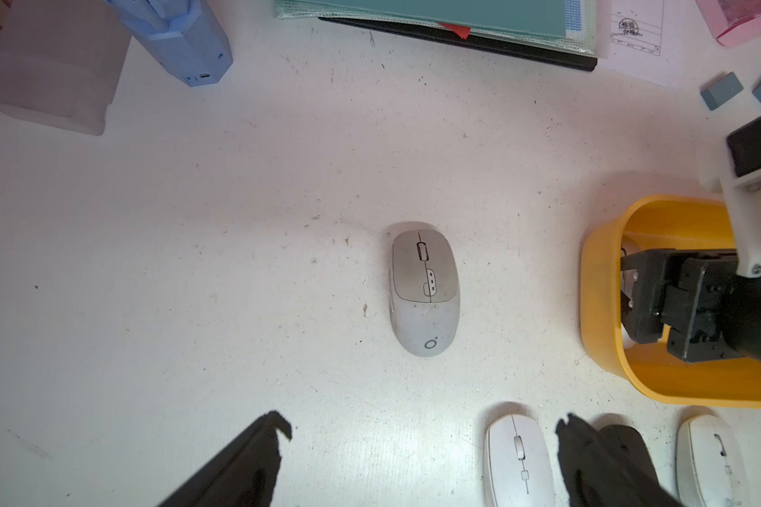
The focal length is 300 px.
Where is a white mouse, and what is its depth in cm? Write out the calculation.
Pixel: (424, 277)
Endpoints: (390, 293), (458, 292)
Size in pixels = √((458 − 390)² + (293 − 292)²) = 68 px
Real size ≈ 6.0 cm
Depth = focal length × real size ÷ size in pixels = 300 × 6.0 ÷ 68 = 26.5 cm
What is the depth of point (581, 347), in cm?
30.6
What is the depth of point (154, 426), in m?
0.25
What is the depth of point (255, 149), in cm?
28.4
